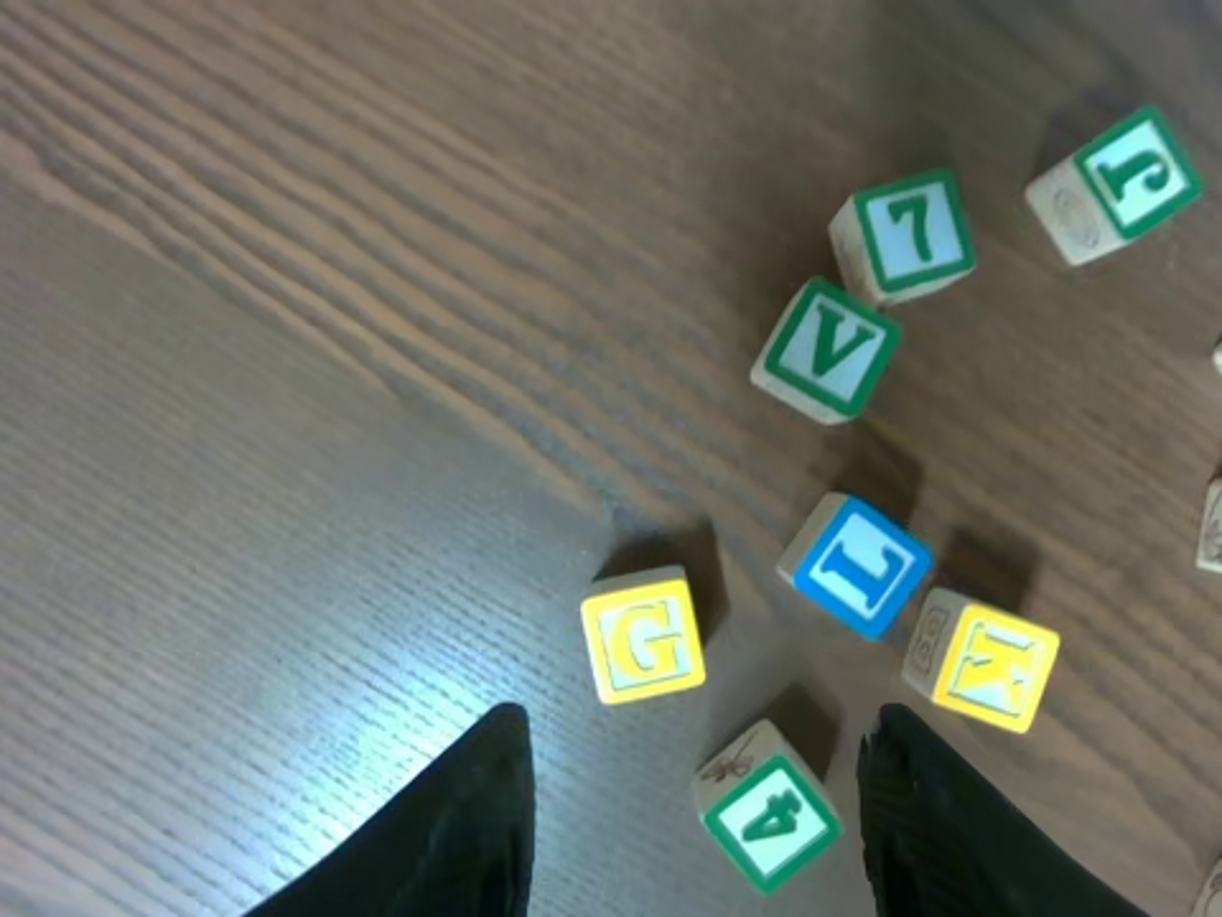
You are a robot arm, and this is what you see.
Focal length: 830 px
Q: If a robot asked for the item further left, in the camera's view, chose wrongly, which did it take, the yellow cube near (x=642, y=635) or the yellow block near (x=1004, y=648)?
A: the yellow block
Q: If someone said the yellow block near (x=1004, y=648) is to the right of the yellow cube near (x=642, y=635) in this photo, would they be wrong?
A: no
